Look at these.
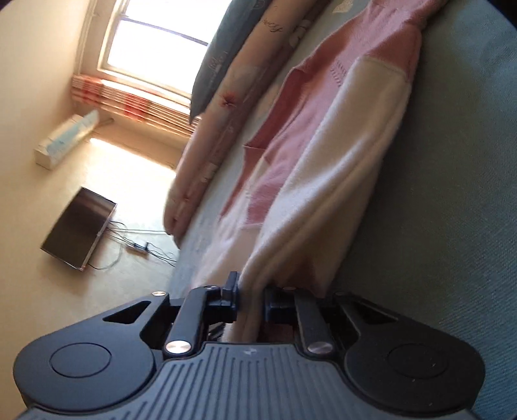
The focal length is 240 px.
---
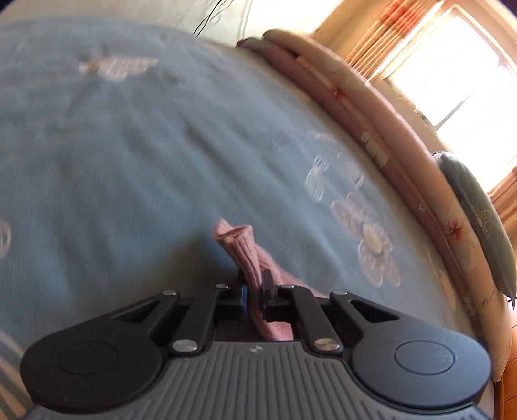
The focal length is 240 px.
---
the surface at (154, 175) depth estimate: 0.2 m
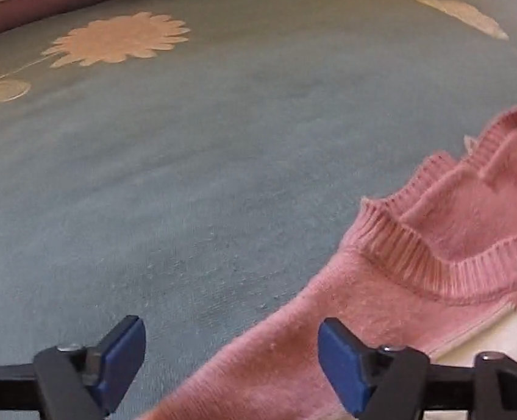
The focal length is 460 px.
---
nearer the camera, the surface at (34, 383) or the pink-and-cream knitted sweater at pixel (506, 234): The surface at (34, 383)
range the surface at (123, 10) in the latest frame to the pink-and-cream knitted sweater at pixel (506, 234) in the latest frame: 0.5 m
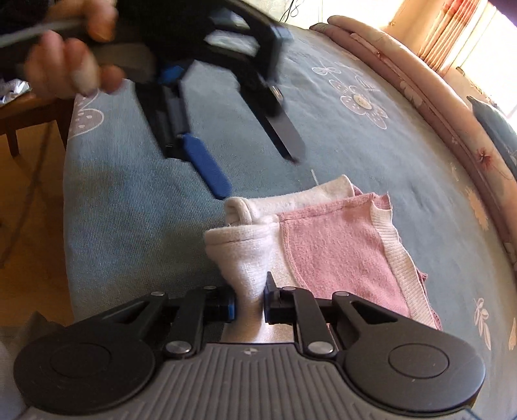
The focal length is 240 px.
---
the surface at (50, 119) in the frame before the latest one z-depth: 0.3 m
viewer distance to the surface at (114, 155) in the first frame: 2.3 m
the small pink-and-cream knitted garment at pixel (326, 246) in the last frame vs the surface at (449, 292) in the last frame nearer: The small pink-and-cream knitted garment at pixel (326, 246) in the last frame
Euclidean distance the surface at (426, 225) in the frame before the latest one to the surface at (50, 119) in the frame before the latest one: 0.3 m
